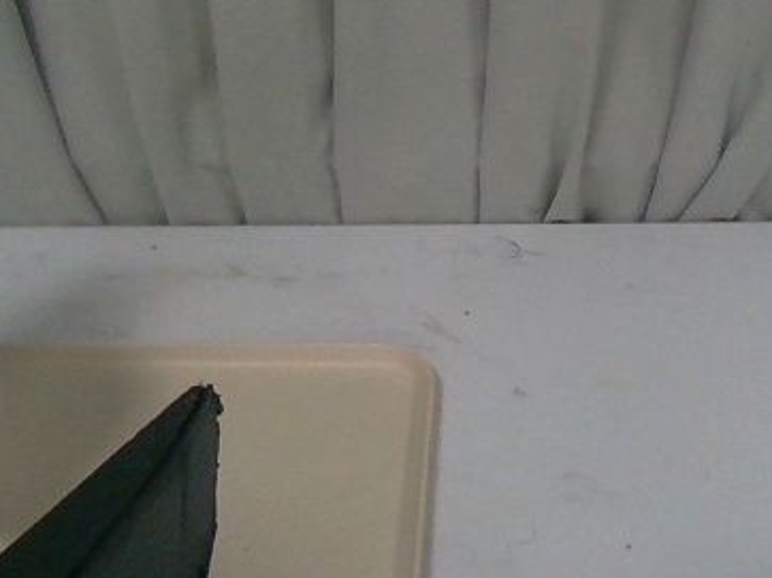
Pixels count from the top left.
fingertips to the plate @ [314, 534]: 33 cm
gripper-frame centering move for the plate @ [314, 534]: left: 8 cm, down: 26 cm
